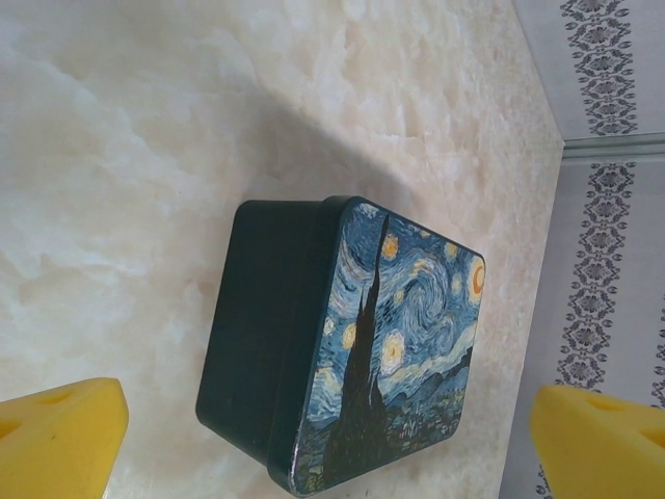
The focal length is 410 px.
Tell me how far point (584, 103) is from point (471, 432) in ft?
1.876

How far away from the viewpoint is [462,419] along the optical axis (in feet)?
1.630

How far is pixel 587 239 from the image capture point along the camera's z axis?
0.750 m

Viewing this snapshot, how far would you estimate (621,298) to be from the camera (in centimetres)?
69.4

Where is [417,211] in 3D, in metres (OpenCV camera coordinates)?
(0.082, -0.037, 0.365)

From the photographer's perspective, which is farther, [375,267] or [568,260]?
[568,260]

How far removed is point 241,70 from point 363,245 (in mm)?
115

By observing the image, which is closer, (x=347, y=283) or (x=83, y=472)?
(x=83, y=472)

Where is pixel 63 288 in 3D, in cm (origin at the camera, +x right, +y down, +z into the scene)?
(-10.4, 1.4, 16.1)

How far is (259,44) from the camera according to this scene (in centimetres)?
22.0

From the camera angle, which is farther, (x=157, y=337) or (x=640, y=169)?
(x=640, y=169)

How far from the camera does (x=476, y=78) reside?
0.434 m

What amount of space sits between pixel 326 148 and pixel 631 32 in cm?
53.7

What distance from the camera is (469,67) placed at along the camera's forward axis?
41.8cm

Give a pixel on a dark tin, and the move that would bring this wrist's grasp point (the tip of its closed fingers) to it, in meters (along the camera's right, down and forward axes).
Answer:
(313, 343), offset (-0.006, 0.002, 0.072)

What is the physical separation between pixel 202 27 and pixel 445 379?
243 mm

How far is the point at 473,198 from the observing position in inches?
17.94

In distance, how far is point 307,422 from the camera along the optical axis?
164mm
